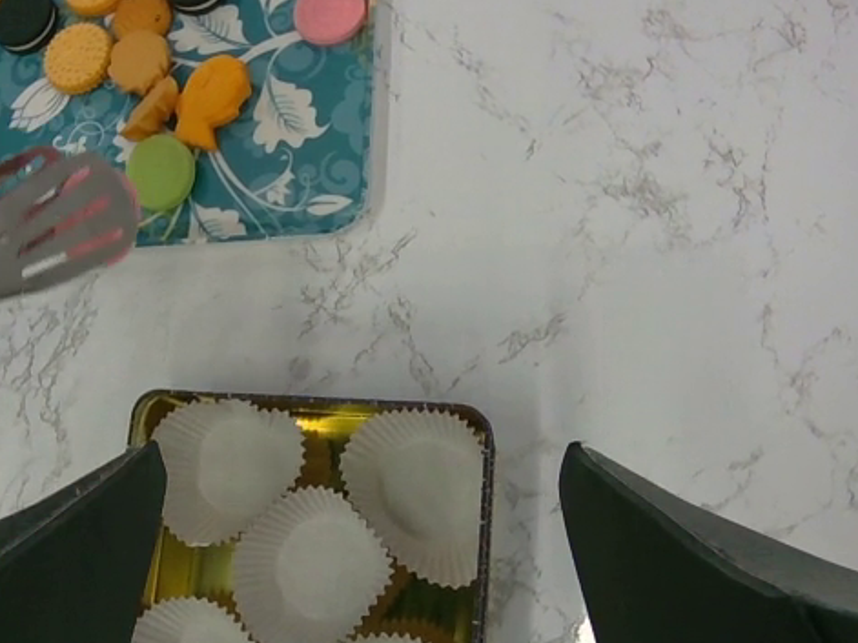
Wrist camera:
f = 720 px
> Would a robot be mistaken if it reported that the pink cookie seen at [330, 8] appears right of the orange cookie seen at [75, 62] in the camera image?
no
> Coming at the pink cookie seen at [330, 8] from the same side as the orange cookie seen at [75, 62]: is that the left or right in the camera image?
left
